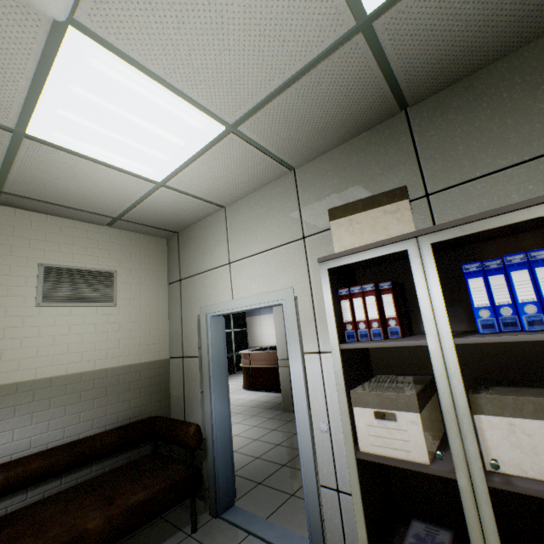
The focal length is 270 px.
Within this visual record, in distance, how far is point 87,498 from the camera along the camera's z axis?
7.85 feet

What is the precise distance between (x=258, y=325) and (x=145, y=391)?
1036cm

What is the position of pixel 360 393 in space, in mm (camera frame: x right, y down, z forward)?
(473, 650, 1449)

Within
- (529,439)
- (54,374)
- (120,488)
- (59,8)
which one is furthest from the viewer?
(54,374)

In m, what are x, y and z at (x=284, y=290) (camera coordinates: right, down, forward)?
(0.11, 0.17, 2.52)

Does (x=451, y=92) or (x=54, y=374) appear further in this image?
(x=54, y=374)

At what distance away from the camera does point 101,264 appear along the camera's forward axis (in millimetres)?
3252

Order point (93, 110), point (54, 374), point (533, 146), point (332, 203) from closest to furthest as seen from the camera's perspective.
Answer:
point (533, 146), point (93, 110), point (332, 203), point (54, 374)

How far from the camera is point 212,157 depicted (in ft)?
7.52

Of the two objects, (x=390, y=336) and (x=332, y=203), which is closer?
(x=390, y=336)

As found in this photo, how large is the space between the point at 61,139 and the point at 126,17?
109cm

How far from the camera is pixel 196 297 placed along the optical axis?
134 inches

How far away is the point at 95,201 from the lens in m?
2.77

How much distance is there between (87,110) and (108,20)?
25.0 inches

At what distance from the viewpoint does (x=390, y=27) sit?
1.41 metres

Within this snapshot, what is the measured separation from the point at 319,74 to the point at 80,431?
3.77 metres

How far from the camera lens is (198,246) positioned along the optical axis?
3.48m

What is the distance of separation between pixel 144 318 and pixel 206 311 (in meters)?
0.91

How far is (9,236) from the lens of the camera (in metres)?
2.67

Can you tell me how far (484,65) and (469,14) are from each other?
430mm

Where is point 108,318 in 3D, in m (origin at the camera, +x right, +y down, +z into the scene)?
(-1.92, 0.54, 3.19)

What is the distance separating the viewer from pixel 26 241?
2.76 metres

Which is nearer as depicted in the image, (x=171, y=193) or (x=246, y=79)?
(x=246, y=79)
